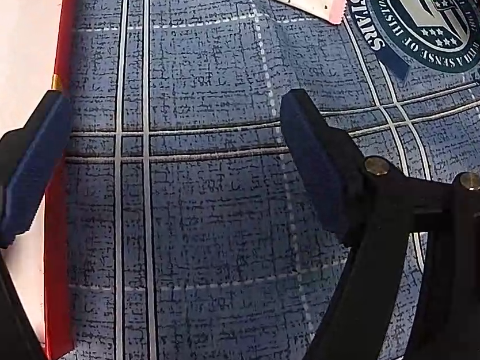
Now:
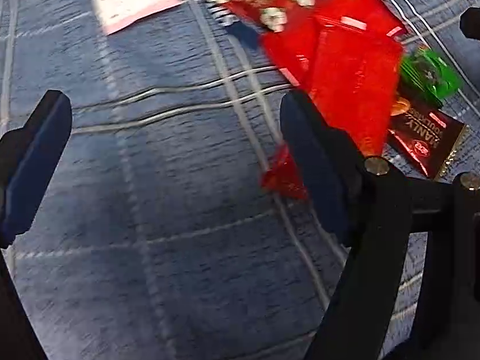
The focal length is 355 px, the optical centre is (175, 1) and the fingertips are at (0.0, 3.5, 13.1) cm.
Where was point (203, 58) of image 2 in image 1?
[358, 84]
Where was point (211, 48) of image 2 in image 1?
[364, 74]
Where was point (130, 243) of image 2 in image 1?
[289, 274]
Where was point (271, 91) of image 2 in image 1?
[418, 122]
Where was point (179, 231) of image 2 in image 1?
[329, 260]
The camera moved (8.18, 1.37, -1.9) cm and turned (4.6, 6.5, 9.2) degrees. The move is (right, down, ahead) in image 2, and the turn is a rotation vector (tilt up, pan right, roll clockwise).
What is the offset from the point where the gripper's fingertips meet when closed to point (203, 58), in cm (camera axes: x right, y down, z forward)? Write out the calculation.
Match in image 1: (358, 84)
Lens distortion: too large to triangulate
Estimated depth: about 22.1 cm
Right of the camera = (x - centre x) * depth / focal length = (203 - 175) * 22.1 / 355 = 1.7 cm
Down from the camera = (y - centre y) * depth / focal length = (58 - 1) * 22.1 / 355 = 3.5 cm
Offset = (right, down, depth) - fingertips = (1.7, 3.5, 22.1) - (0.0, 3.5, 13.1) = (1.7, 0.0, 9.0) cm
Between the fingers? no
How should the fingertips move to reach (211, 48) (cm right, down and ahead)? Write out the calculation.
Match in image 1: (364, 74)
Lens distortion: too large to triangulate
Estimated depth: about 22.7 cm
Right of the camera = (x - centre x) * depth / focal length = (211 - 175) * 22.7 / 355 = 2.3 cm
Down from the camera = (y - centre y) * depth / focal length = (48 - 1) * 22.7 / 355 = 3.0 cm
Offset = (right, down, depth) - fingertips = (2.3, 3.0, 22.7) - (0.0, 3.5, 13.1) = (2.3, -0.5, 9.6) cm
Between the fingers? no
